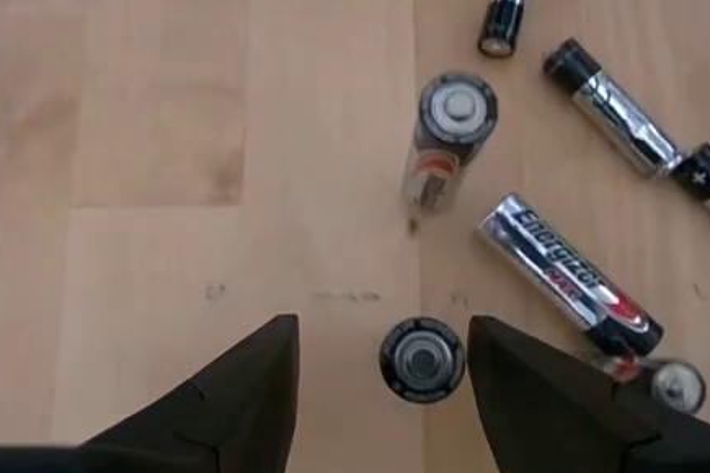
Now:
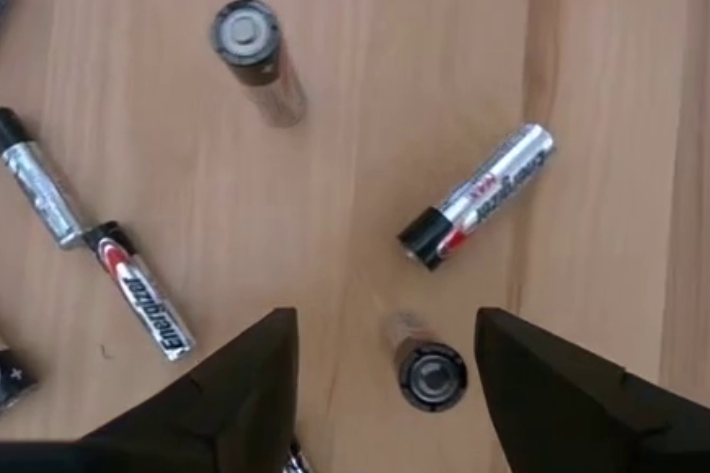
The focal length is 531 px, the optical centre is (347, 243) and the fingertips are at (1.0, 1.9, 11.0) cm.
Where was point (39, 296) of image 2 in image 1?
[615, 237]
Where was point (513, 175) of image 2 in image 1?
out of view
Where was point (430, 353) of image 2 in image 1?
out of view
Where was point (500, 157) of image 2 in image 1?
out of view
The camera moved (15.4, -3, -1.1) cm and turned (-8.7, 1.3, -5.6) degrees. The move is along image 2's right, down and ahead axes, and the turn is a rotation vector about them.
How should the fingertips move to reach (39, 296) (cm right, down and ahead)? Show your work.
Match in image 1: (615, 237)
Lens distortion: small
Without the rotation = (615, 237) rotated by (8.7, -1.3, 5.6) degrees = (606, 182)
Shift in x = 606 − 39 = 567 px
Pixels from centre = 606 − 347 = 259 px
Depth = (focal length × move right − pixels from centre × move ahead) ÷ shift = (531 × 15.4 − 259 × (-1.1)) ÷ 567 = (8177.4 − (-284.9)) ÷ 567 = 8462.3 ÷ 567 = 14.9 cm
Right of the camera = (x − centre x) × depth ÷ focal length = (39 − 347) × 14.9 ÷ 531 = -8.6 cm
Down from the camera = (y − centre y) × depth ÷ focal length = (296 − 243) × 14.9 ÷ 531 = 1.5 cm
Offset = (right, down, depth) − fingertips = (-8.6, 1.5, 14.9) − (1.0, 1.9, 11.0) = (-9.6, -0.4, 3.9) cm
Between the fingers? no
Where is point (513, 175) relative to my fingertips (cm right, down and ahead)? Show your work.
Match in image 1: out of view, so can't triangulate
Depth by eye ≈ 13.6 cm
Right of the camera = (x − centre x) × depth ÷ focal length = (513 − 347) × 13.6 ÷ 531 = 4.3 cm
Down from the camera = (y − centre y) × depth ÷ focal length = (175 − 243) × 13.6 ÷ 531 = -1.7 cm
Offset = (right, down, depth) − fingertips = (4.3, -1.7, 13.6) − (1.0, 1.9, 11.0) = (3.3, -3.6, 2.6) cm
Between the fingers? no
